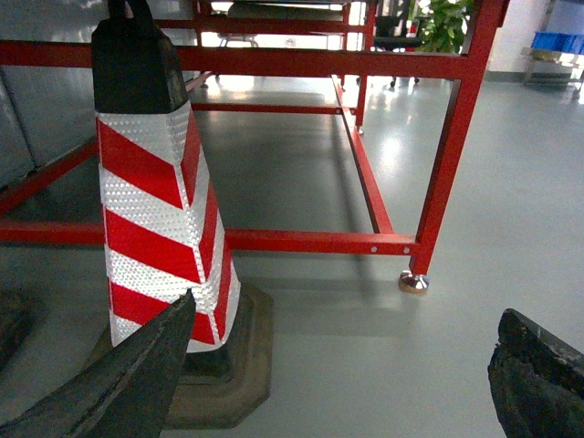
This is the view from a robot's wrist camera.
- is the spot at <77, 403> more distant from the lens than the spot at <281, 376>
[A] Yes
[B] No
- [B] No
- Need depth of the spot at <161, 344> from the camera.
[A] 20 millimeters
[B] 41 millimeters
[C] 10 millimeters
[D] 82 millimeters
- [D] 82 millimeters
- What distance separates the spot at <186, 98> from the camera?
[A] 546 millimeters
[B] 260 millimeters
[C] 1146 millimeters
[D] 2405 millimeters
- [A] 546 millimeters
- From the camera, how far is the spot at <159, 333>?
[A] 82 millimeters
[B] 17 millimeters
[C] 8 millimeters
[D] 37 millimeters
- [A] 82 millimeters
